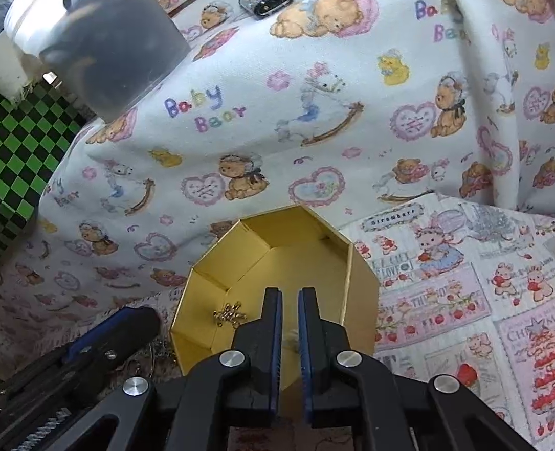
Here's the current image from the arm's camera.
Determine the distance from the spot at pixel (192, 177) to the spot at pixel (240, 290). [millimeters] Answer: 88 millimeters
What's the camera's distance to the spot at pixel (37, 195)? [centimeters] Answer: 18.3 centimeters
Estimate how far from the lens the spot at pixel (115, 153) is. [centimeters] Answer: 16.1 centimeters
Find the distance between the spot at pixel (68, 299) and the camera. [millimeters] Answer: 287 millimeters
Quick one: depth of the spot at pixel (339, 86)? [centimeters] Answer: 13.4 centimeters
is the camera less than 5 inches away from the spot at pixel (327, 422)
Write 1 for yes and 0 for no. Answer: 1
